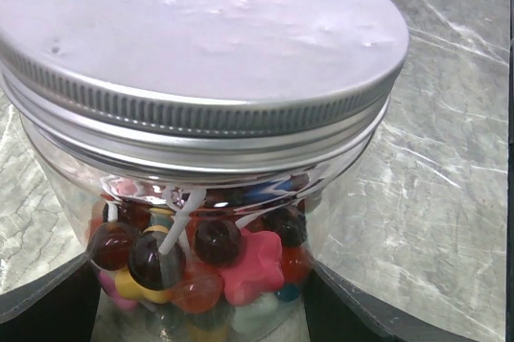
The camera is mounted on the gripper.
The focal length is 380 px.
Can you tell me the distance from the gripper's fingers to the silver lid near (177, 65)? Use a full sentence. Distance from the claw tips to the silver lid near (177, 65) is estimated at 103 millimetres.
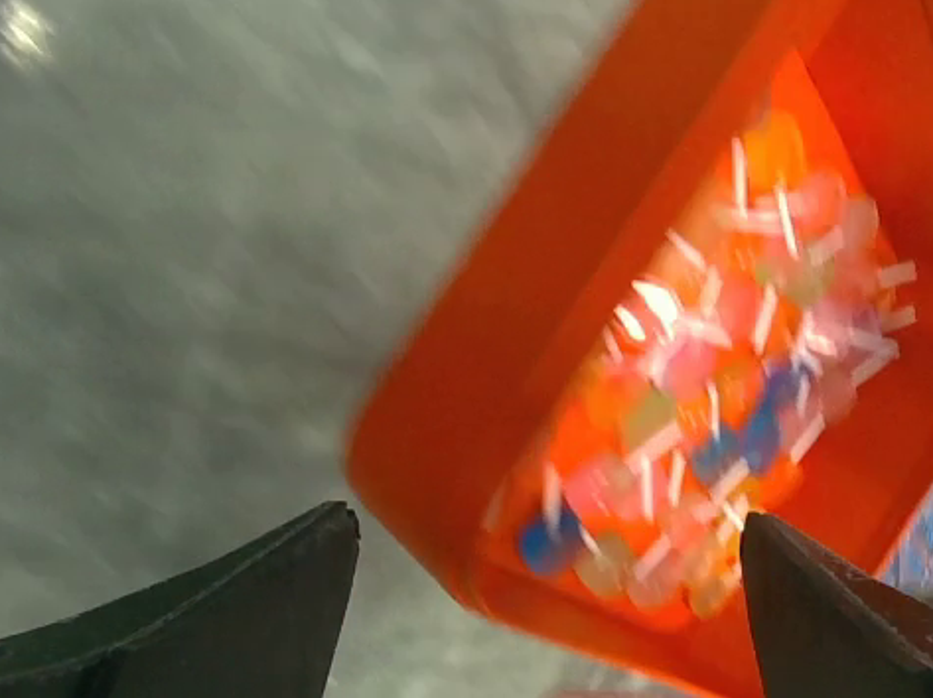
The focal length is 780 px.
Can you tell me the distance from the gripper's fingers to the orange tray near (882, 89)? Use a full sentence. Distance from the claw tips to the orange tray near (882, 89) is estimated at 171 millimetres.
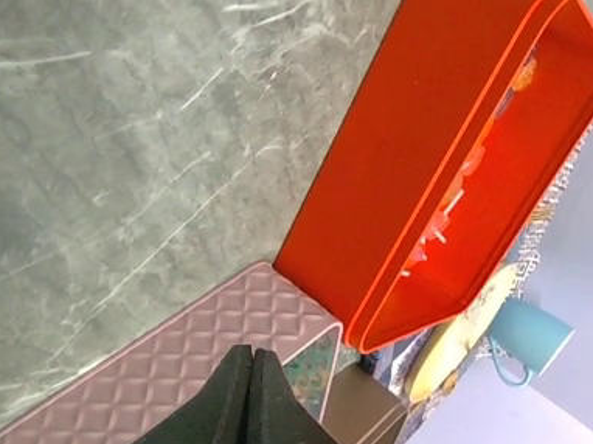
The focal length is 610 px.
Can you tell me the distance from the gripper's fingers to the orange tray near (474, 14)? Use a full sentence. Distance from the claw tips to the orange tray near (474, 14) is estimated at 177 millimetres.
